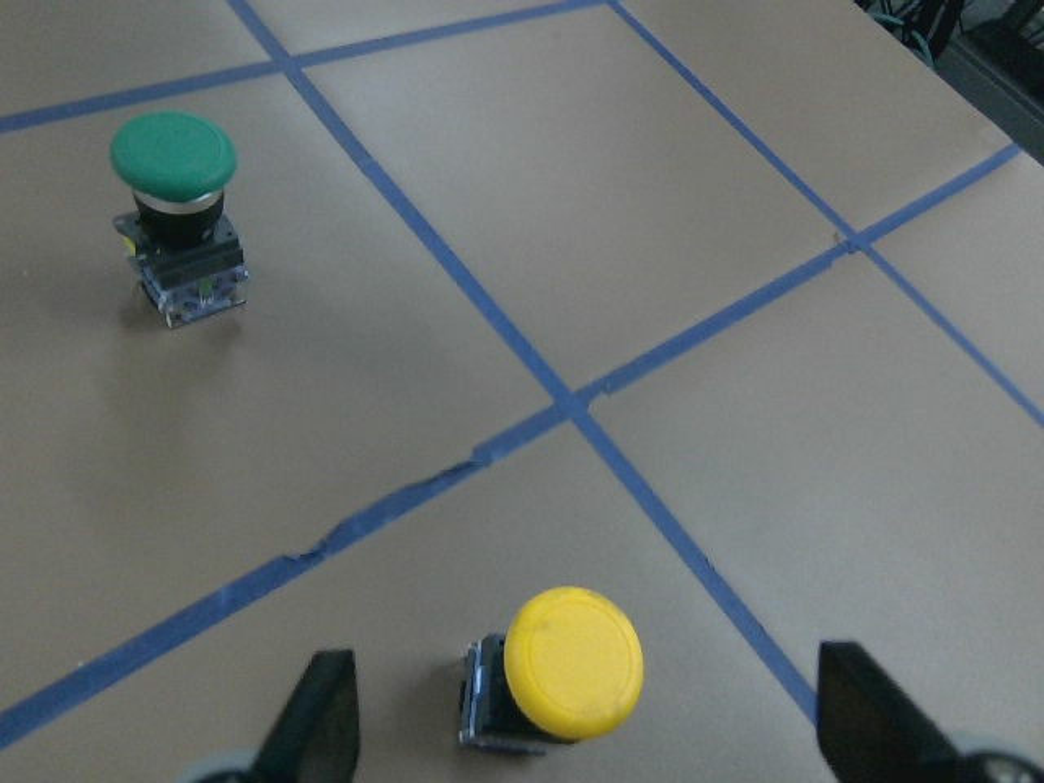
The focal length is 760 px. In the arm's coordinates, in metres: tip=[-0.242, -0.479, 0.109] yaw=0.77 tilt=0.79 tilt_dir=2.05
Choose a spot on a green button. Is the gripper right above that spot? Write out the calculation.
Green button: at (172, 155)
Going straight down, the gripper lands at: (532, 710)
Error right in the image ≈ -0.122 m
Error up in the image ≈ 0.163 m
Image right, in the arm's axes = (cos(yaw), sin(yaw)) = (cos(0.77), sin(0.77)) = (0.718, 0.696)
Image up, in the arm's axes = (-sin(yaw), cos(yaw)) = (-0.696, 0.718)
Move = error right × image right + error up × image up = -0.122 × (0.718, 0.696) + 0.163 × (-0.696, 0.718) = (-0.201, 0.032) m
Goal = tip + move = (-0.242, -0.479) + (-0.201, 0.032) = (-0.443, -0.447) m
Length of the move = √((-0.201)² + 0.032²) = 0.204 m
Lined up (within 0.02 m)? 0.204 ≥ 0.02, so no
